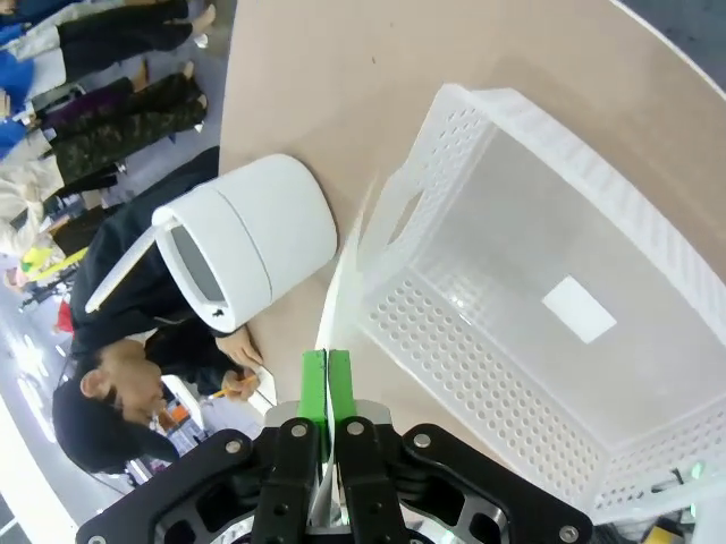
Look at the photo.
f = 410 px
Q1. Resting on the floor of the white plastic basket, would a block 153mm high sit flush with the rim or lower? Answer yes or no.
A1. no

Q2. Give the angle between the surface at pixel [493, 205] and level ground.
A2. roughly 1 degree

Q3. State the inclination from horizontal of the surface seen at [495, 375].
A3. roughly 84 degrees

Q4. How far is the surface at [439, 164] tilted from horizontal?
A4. roughly 83 degrees

